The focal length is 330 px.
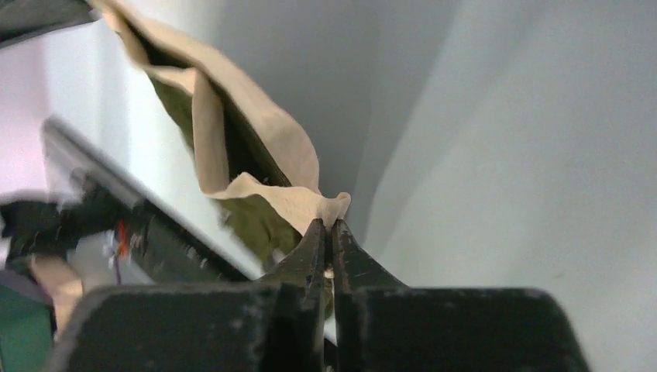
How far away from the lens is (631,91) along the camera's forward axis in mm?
172

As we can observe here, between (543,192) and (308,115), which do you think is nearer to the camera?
(543,192)

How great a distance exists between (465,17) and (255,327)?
23.2 cm

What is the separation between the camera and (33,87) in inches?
25.45

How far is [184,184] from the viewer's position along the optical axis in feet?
1.411

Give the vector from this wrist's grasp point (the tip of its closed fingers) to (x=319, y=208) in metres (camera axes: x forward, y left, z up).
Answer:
(-0.007, 0.004, 0.008)

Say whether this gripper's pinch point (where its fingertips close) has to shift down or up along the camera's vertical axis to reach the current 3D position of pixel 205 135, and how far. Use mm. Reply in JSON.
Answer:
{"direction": "up", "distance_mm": 48}

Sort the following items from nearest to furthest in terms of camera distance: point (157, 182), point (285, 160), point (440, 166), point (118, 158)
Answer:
point (285, 160), point (440, 166), point (157, 182), point (118, 158)

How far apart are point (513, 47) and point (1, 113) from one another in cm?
85.4

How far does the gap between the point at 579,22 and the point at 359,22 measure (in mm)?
137

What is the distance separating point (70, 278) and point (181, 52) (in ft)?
2.558

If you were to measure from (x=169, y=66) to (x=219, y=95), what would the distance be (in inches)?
1.93

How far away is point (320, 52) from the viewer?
0.273 metres

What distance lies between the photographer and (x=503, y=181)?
0.708 feet

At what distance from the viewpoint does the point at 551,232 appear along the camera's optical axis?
0.675ft

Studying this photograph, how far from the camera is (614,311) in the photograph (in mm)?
196

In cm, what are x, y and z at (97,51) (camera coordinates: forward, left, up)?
(49.0, 34.8, 20.2)

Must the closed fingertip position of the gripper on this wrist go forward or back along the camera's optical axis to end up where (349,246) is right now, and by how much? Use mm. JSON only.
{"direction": "back", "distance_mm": 42}

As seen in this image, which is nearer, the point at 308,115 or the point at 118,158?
the point at 308,115

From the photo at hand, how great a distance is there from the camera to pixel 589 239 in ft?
0.641

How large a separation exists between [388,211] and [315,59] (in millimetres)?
139

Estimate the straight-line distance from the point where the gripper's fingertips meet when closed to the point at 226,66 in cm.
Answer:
12.0

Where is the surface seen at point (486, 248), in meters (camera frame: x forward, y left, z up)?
(0.230, -0.108, -0.042)

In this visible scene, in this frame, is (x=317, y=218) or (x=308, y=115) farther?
(x=308, y=115)

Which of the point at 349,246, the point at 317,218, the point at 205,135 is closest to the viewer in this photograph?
the point at 349,246

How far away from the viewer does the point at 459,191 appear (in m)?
0.232

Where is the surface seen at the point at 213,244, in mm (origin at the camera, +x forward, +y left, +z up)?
(422, 149, -72)
